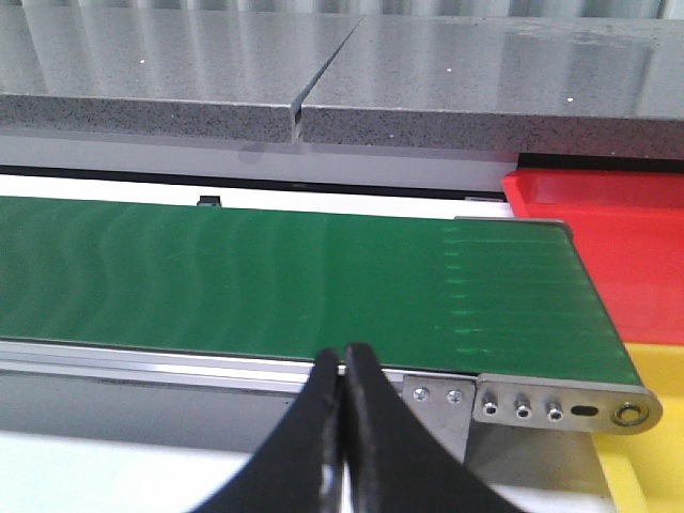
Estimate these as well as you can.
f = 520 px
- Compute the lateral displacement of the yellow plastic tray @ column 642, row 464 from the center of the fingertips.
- right: 16.1 centimetres
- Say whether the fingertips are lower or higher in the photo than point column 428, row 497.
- higher
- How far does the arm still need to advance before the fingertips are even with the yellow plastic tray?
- approximately 13.0 centimetres
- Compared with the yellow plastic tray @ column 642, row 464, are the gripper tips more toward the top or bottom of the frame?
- top
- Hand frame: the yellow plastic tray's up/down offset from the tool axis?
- down: 14.1 centimetres
